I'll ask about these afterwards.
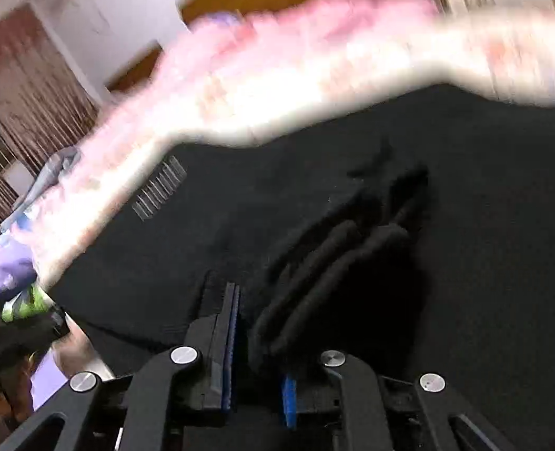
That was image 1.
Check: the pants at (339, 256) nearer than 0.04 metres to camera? no
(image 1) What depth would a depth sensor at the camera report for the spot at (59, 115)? about 3.40 metres
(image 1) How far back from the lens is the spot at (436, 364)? about 0.09 metres
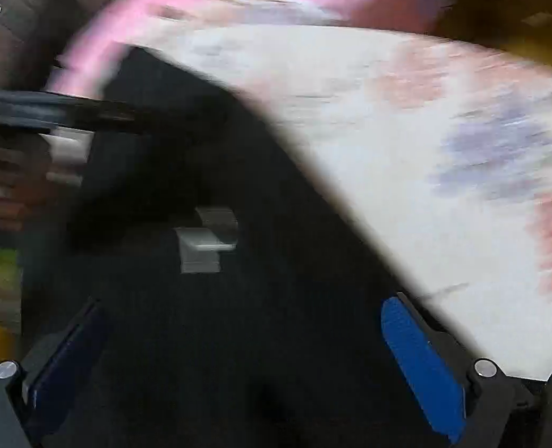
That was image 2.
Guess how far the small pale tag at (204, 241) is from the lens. about 0.25 metres
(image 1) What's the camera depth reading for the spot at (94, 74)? about 3.38 metres
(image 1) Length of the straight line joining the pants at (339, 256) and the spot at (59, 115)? about 4.61 metres
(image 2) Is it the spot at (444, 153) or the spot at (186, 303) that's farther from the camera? the spot at (186, 303)
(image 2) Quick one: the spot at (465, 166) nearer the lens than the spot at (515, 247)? no
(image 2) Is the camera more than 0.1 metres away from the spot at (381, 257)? yes
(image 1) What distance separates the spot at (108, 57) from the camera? about 2.99 metres
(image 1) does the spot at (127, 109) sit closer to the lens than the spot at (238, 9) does yes
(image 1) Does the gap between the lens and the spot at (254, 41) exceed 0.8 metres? yes
